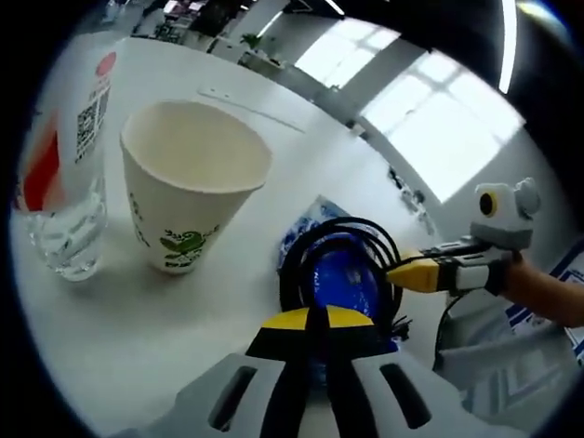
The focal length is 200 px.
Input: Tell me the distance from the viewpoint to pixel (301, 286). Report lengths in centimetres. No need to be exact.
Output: about 14 cm
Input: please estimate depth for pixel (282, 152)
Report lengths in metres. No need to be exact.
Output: about 0.31 m
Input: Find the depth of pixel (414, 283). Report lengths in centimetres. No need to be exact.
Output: about 13 cm
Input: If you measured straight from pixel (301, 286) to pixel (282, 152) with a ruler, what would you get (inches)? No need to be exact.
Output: about 9 in
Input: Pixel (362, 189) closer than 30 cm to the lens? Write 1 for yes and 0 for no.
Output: 0
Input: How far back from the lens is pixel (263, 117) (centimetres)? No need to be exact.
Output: about 37 cm
